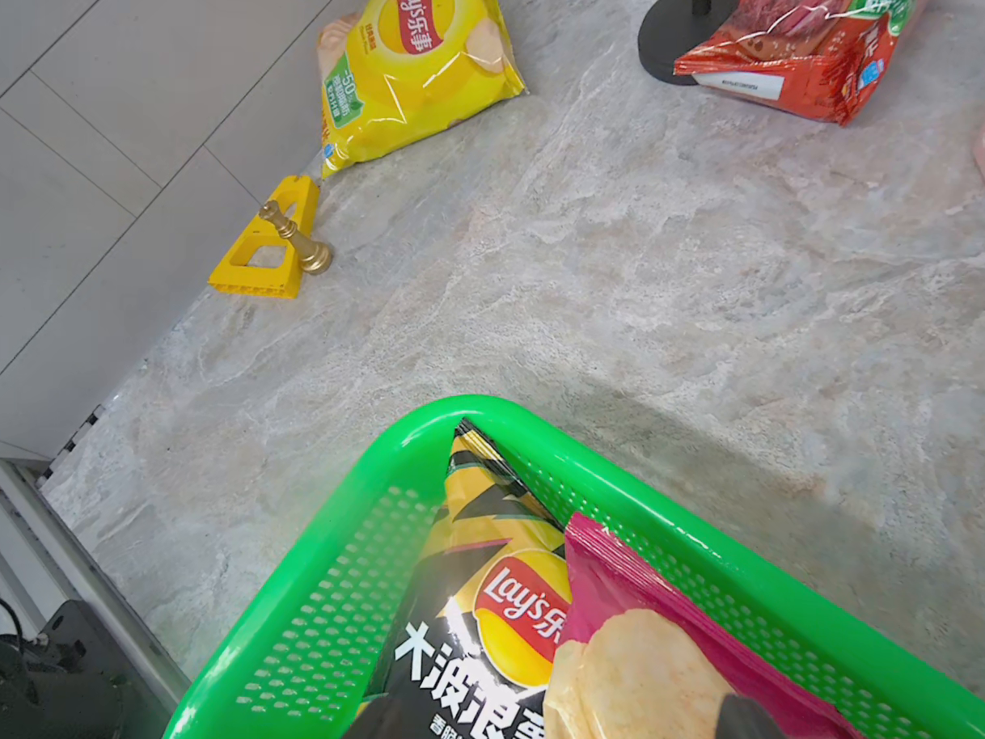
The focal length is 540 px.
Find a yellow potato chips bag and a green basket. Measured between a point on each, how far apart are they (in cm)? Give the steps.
Yellow potato chips bag: at (413, 60), depth ≈ 51.5 cm
Green basket: at (268, 710), depth ≈ 29.3 cm
Gap in the image plane ≈ 46.1 cm
Depth gap = 51.5 − 29.3 = 22.2 cm
Straight-line distance = √(gap in the image plane² + depth gap²) = √(46.1² + 22.2²) = 51.2 cm
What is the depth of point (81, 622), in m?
0.417
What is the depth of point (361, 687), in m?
0.330
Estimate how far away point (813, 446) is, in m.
0.334
